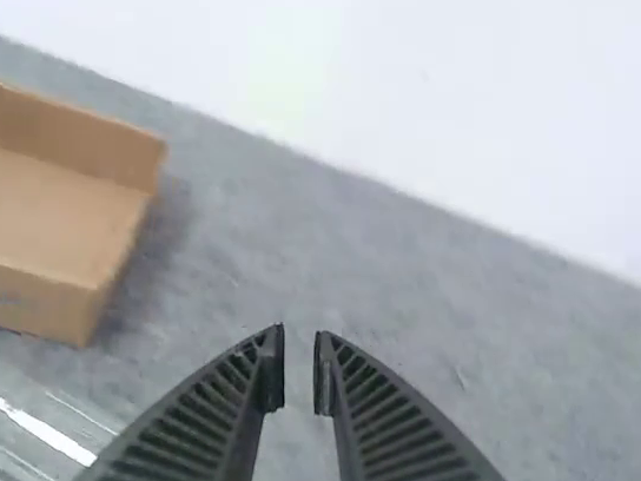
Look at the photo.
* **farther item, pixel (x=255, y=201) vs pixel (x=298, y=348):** Pixel (x=255, y=201)
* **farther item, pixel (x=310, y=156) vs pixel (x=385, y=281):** Pixel (x=310, y=156)
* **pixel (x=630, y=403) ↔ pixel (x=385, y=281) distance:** 0.22 m
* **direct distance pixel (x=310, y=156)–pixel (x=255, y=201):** 0.11 m
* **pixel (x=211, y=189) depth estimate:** 0.44 m
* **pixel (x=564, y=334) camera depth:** 0.46 m
